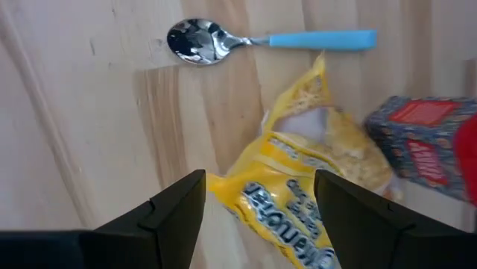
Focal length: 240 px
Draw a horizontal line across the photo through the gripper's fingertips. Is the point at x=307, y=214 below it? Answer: Yes.
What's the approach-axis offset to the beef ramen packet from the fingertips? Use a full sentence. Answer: The approach depth from the fingertips to the beef ramen packet is about 4.6 centimetres.
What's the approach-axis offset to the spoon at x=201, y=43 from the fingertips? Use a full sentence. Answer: The approach depth from the fingertips to the spoon is about 7.1 centimetres.
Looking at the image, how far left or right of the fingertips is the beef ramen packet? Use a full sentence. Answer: The lateral move that lines the hand up with the beef ramen packet is 3.5 centimetres to the right.
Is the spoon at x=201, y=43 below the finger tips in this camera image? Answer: No.
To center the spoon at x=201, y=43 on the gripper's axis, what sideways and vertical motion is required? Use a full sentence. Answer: To line the gripper up with the spoon at x=201, y=43 in its own frame, it should move 3.6 centimetres to the left and 5.9 centimetres up.
